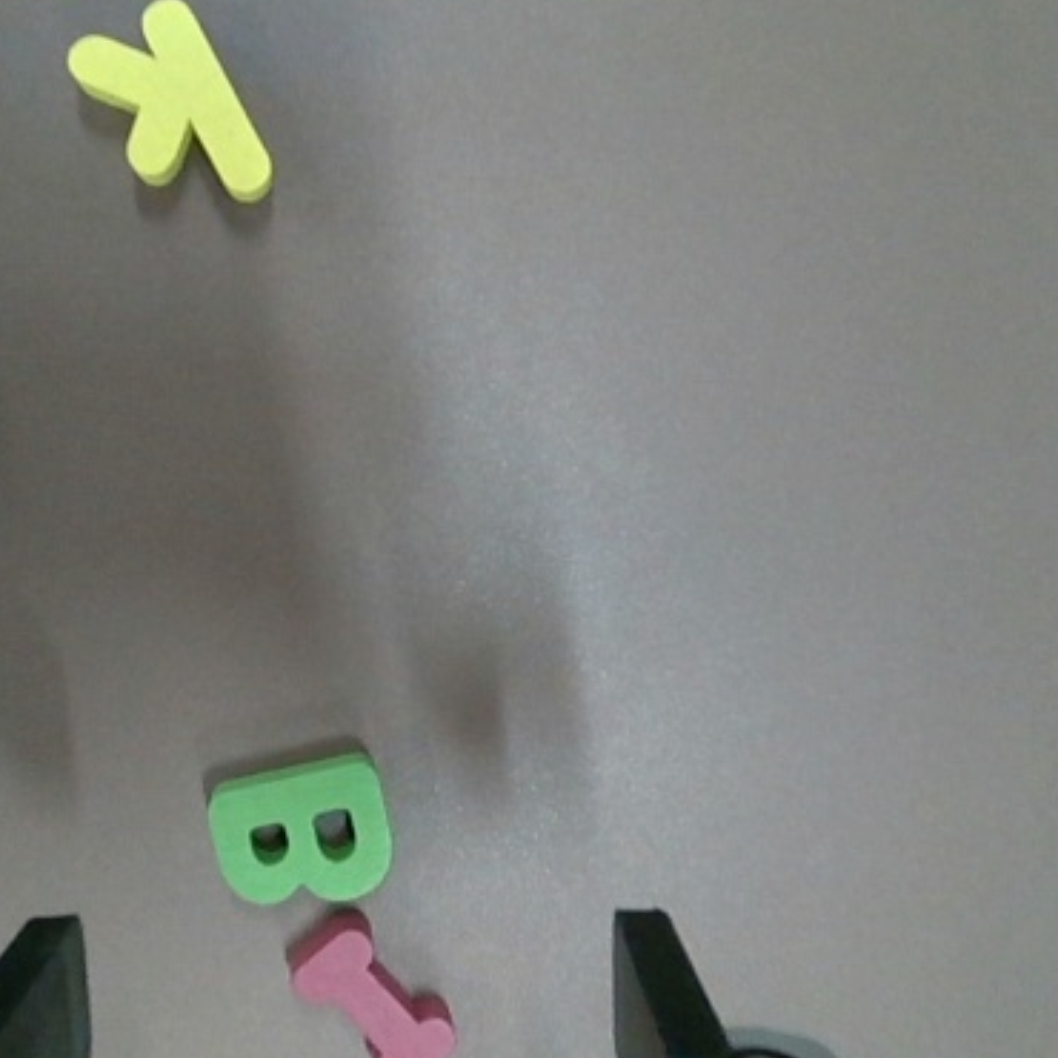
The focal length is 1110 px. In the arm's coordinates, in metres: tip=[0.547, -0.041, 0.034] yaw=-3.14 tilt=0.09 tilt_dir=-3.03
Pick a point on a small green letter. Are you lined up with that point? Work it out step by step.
Small green letter: pixel (298, 824)
Going straight down, the gripper lands at: (344, 871)
Error right in the image ≈ -0.008 m
Error up in the image ≈ 0.009 m
Image right, in the arm's axes = (cos(yaw), sin(yaw)) = (cos(-3.14), sin(-3.14)) = (-1.000, -0.002)
Image up, in the arm's axes = (-sin(yaw), cos(yaw)) = (0.002, -1.000)
Move = error right * image right + error up * image up = -0.008 * (-1.000, -0.002) + 0.009 * (0.002, -1.000) = (0.008, -0.009) m
Goal = tip + move = (0.547, -0.041) + (0.008, -0.009) = (0.555, -0.050) m
Distance to move = sqrt(0.008^2 + (-0.009)^2) = 0.012 m
Lined up (within 0.02 m)? 0.012 < 0.02, so yes
